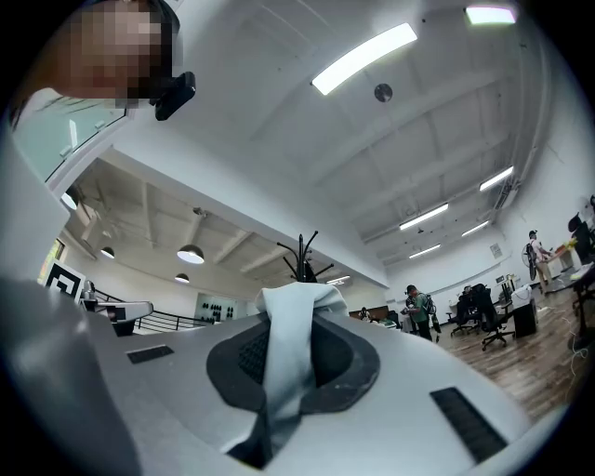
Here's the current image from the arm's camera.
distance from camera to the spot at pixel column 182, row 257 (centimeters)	220
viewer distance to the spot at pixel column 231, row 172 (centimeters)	145
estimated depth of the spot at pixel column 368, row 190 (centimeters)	303
